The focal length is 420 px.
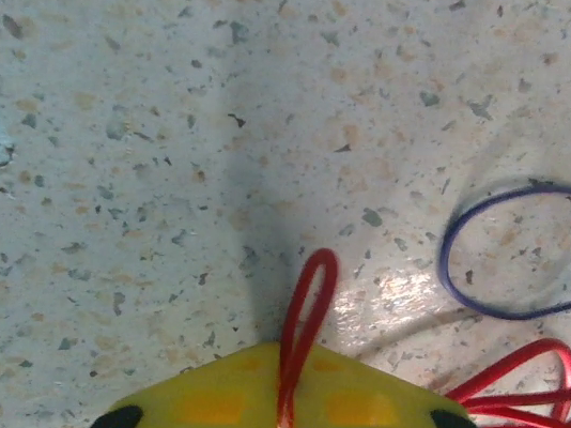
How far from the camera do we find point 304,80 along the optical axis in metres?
0.078

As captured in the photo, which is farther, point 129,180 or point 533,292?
point 533,292

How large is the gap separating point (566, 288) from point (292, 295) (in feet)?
0.229

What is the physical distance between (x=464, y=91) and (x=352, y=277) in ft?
0.147

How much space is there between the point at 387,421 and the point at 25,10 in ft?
0.288

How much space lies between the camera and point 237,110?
7.7cm

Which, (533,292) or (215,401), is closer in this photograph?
(215,401)

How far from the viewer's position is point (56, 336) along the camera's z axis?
8.2 centimetres

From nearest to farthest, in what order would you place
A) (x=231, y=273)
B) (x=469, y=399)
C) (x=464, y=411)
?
(x=464, y=411) < (x=231, y=273) < (x=469, y=399)

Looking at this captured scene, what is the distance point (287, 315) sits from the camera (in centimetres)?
9.1

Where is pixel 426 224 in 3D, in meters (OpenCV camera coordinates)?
(0.031, 0.002, 0.091)

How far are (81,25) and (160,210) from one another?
0.112 feet

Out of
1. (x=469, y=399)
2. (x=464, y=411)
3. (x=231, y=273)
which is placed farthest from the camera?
(x=469, y=399)

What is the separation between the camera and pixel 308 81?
78mm

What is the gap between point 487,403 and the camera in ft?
0.342

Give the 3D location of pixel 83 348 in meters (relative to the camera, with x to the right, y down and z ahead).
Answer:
(-0.041, 0.027, 0.084)

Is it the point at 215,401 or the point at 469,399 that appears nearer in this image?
the point at 215,401

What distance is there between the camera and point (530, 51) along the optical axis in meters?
0.085

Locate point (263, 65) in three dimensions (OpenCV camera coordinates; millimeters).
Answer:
(-4, -27, 76)

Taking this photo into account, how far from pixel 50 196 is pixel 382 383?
0.068 metres

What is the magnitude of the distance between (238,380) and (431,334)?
0.167 feet

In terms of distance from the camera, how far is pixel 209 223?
0.082m

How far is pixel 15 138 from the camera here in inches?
2.79
